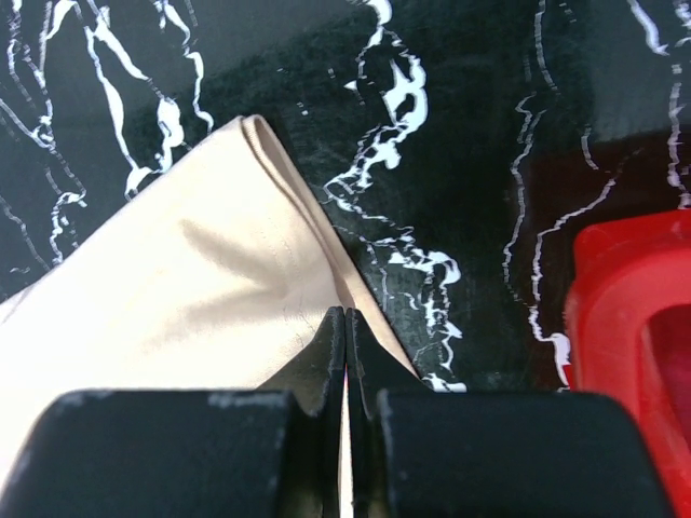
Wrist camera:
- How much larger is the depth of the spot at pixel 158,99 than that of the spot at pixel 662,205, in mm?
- roughly 30 millimeters
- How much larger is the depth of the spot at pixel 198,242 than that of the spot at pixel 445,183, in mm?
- roughly 27 millimeters
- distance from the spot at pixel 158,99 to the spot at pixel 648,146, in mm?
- roughly 200 millimeters
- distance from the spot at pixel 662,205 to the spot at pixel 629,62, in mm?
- roughly 54 millimeters
